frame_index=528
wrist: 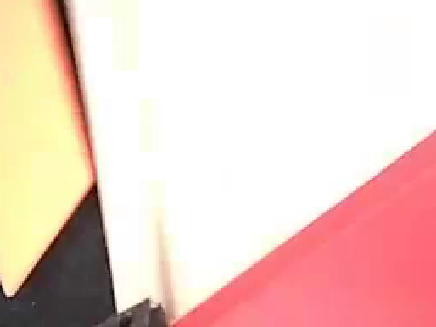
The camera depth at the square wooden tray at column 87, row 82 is 15 centimeters.
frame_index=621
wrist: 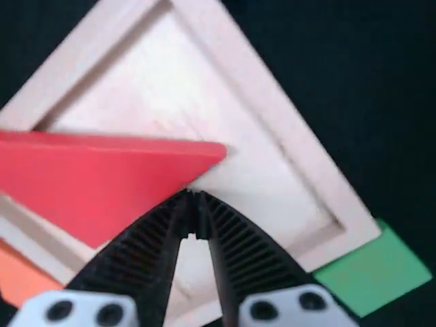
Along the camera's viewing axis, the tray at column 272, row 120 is 10 centimeters out.
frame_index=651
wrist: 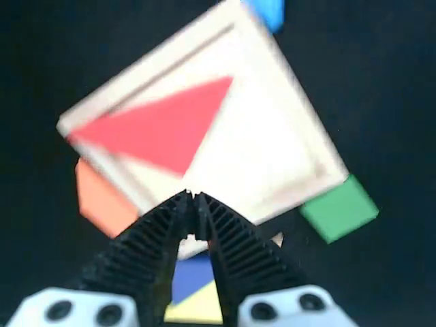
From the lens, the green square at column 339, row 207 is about 20 centimeters away.
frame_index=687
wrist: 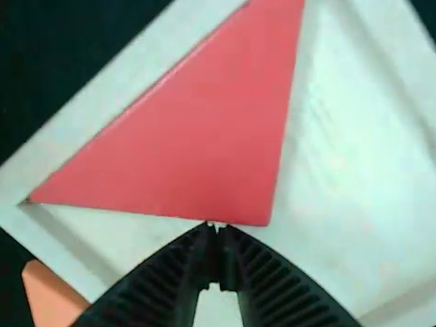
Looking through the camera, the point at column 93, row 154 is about 12 centimeters away.
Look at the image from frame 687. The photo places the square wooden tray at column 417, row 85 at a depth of 10 centimeters.
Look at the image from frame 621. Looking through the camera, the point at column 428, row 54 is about 10 centimeters away.
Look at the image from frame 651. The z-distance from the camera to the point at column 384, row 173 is 20 centimeters.
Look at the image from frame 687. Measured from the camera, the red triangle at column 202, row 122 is 11 centimeters away.
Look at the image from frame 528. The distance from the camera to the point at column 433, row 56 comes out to 15 centimeters.
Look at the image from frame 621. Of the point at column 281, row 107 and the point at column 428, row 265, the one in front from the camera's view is the point at column 281, row 107.
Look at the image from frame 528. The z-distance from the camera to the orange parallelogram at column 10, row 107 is 15 centimeters.
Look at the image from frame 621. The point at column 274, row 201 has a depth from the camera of 12 centimeters.
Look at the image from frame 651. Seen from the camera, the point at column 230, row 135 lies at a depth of 18 centimeters.
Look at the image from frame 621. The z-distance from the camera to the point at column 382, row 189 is 13 centimeters.
